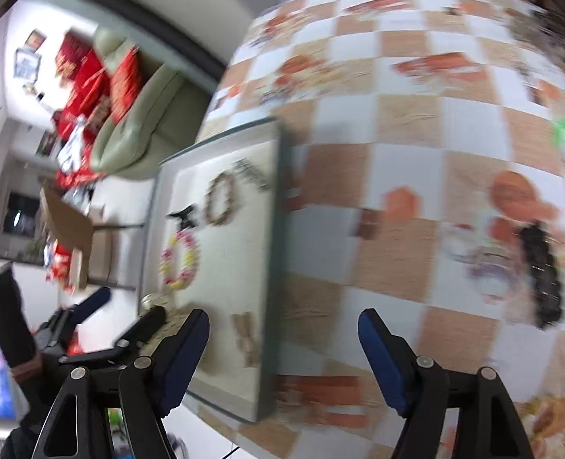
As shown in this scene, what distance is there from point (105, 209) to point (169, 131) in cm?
193.7

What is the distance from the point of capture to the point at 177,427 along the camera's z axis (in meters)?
0.957

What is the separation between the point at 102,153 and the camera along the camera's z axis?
1.174 metres

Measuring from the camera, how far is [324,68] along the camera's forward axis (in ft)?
0.835

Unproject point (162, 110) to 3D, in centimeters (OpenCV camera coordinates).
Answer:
(-47.6, -48.7, 81.3)

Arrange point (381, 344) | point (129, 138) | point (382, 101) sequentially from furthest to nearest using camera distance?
1. point (129, 138)
2. point (382, 101)
3. point (381, 344)

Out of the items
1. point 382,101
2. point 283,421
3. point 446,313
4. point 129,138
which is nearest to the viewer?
point 446,313

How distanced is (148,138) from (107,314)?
5.654 feet

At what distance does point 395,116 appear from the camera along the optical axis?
196mm

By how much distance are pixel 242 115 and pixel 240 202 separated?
0.136 m

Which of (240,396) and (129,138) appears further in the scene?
(129,138)

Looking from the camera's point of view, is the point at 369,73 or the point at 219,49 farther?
the point at 219,49

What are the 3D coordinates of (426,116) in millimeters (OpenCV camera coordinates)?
(131, -107, 180)

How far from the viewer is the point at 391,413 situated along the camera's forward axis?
0.457 ft

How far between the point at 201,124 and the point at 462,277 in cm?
122.3

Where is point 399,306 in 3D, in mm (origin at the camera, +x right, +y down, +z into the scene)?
(89, 56, 163)

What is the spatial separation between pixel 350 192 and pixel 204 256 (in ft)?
0.577

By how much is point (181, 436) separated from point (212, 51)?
76.73 inches

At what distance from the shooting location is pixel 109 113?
1380 millimetres

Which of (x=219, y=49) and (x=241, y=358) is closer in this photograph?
(x=241, y=358)

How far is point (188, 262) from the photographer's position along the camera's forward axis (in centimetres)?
27.9

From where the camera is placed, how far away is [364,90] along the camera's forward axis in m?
0.219

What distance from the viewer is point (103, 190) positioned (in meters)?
2.350
